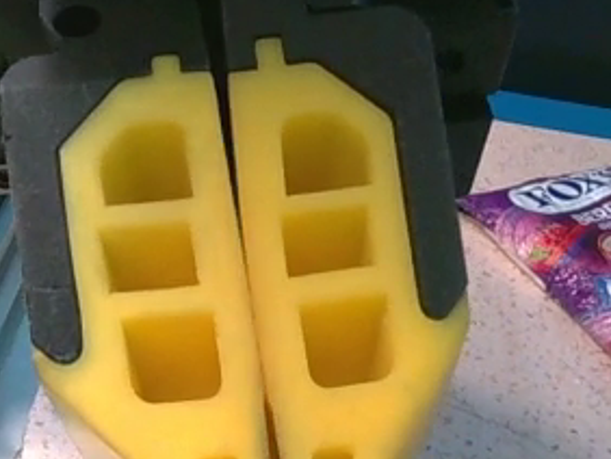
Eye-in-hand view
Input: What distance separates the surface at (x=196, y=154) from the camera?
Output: roughly 102 millimetres
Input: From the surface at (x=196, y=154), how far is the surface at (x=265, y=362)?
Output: roughly 26 millimetres
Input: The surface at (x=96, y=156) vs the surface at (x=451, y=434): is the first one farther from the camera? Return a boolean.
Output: false
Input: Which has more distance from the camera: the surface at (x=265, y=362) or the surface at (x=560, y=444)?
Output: the surface at (x=560, y=444)
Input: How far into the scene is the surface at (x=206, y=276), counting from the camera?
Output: roughly 98 millimetres
